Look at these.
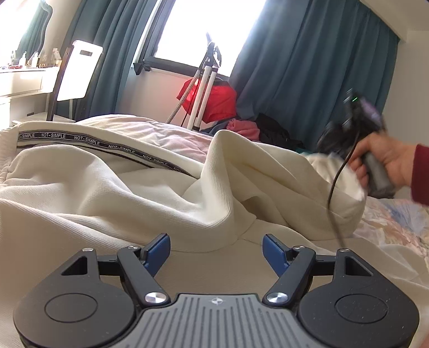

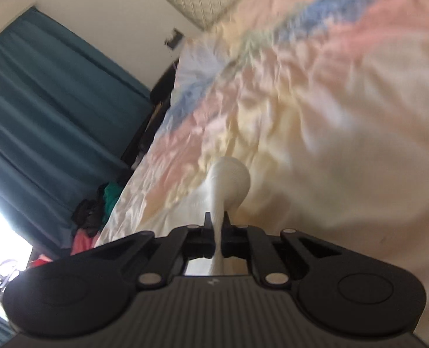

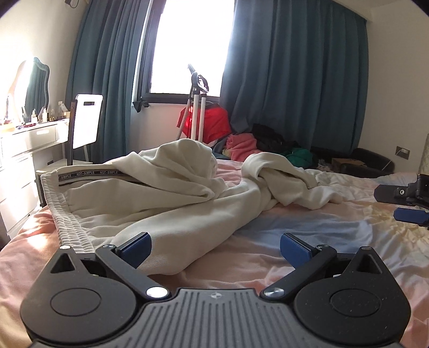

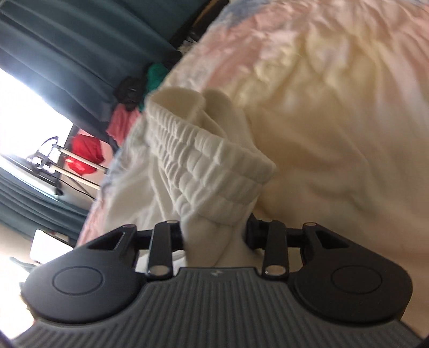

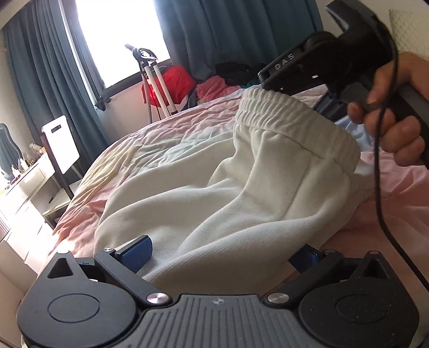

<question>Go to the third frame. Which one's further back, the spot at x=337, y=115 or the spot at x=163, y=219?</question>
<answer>That would be the spot at x=337, y=115.</answer>
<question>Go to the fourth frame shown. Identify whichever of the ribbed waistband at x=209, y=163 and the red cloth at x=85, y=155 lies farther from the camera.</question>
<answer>Looks like the red cloth.</answer>
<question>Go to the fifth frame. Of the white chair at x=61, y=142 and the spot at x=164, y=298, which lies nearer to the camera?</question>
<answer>Looks like the spot at x=164, y=298.</answer>
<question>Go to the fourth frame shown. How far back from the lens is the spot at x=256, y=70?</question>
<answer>The depth is 1.0 feet.</answer>
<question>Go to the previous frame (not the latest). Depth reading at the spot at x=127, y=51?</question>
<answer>4.1 feet from the camera.</answer>
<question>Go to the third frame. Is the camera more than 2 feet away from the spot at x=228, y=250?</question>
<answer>no</answer>
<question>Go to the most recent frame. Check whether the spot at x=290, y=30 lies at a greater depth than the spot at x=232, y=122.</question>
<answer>yes</answer>
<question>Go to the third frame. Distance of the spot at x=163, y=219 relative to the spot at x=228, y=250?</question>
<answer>My estimate is 0.4 feet.</answer>
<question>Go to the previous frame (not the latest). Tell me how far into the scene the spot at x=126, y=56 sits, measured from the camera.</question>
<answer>Looks like 4.2 feet.</answer>
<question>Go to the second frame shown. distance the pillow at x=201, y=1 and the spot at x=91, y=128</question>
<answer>approx 4.1 feet</answer>
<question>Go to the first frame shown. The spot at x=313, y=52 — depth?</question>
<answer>I'd estimate 4.7 feet.</answer>
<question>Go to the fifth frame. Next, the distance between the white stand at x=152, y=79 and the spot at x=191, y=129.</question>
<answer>My estimate is 2.6 feet.</answer>
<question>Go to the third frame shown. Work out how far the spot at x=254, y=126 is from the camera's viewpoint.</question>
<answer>It's about 5.7 feet away.</answer>
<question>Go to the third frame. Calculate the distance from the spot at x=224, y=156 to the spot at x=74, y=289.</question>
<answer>~5.0 feet</answer>
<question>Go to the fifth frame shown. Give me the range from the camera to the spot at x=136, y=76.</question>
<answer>I'd say 5.3 feet.</answer>
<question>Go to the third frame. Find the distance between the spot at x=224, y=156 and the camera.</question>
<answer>The camera is 5.0 feet from the spot at x=224, y=156.</answer>
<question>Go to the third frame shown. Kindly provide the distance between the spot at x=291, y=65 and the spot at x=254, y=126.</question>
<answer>Close to 2.4 feet.</answer>
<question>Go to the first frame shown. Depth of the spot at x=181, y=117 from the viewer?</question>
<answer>Close to 4.6 feet.</answer>
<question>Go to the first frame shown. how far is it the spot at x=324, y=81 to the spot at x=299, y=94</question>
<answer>My estimate is 1.0 feet.</answer>
